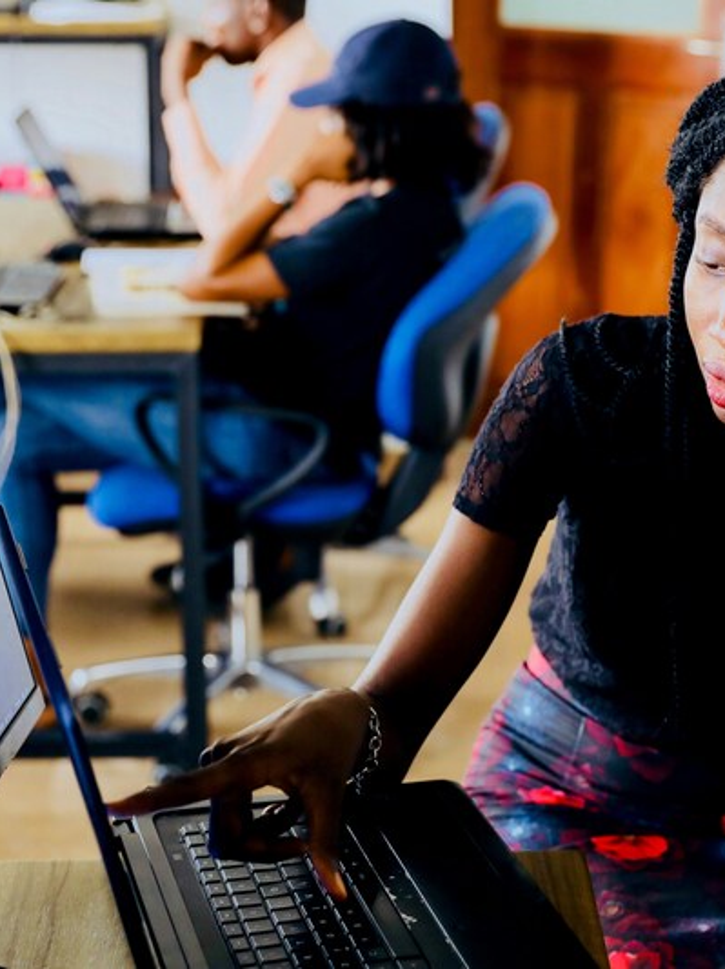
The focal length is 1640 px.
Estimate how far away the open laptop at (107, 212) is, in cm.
323.1
